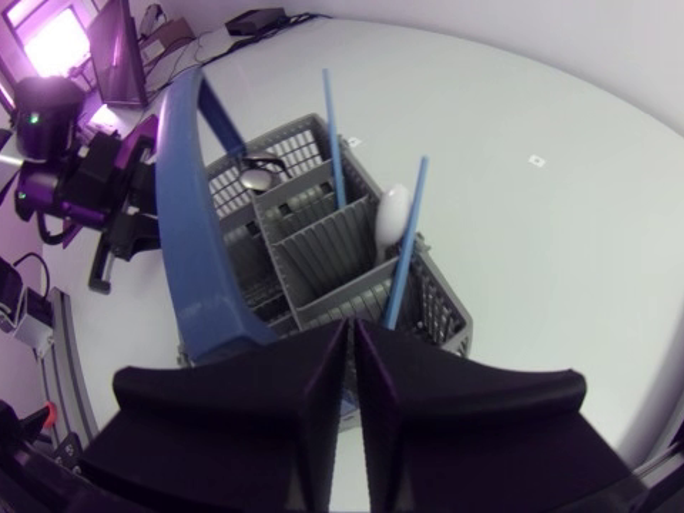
<question>Camera-to-white spoon seen at column 395, row 214 range? Roughly is fine.</question>
<answer>19 centimetres.</answer>
<question>Checking: how far is the spot at pixel column 258, row 79 from my camera right now? Roughly is fine.</question>
<answer>60 centimetres.</answer>
<question>Estimate the camera's range to the spot at pixel column 584, row 346. Roughly is fine.</question>
<answer>21 centimetres.</answer>
<question>Along the viewing direction, how far away is the spot at pixel column 234, row 52? Roughly is fine.</question>
<answer>78 centimetres.</answer>
<question>Estimate the distance between the camera and the spot at pixel column 322, row 201. Roughly is fine.</question>
<answer>26 centimetres.</answer>
<question>How far away does the spot at pixel column 413, row 254 sit from the point where this was shot? Roughly is fine.</question>
<answer>19 centimetres.</answer>
<question>the spot at pixel column 412, row 32 vs the spot at pixel column 586, row 147, which is further away</question>
<answer>The spot at pixel column 412, row 32.</answer>
<question>How far is the spot at pixel column 412, row 32 away from the white spoon seen at column 395, row 214? Roughly is fine.</question>
<answer>61 centimetres.</answer>
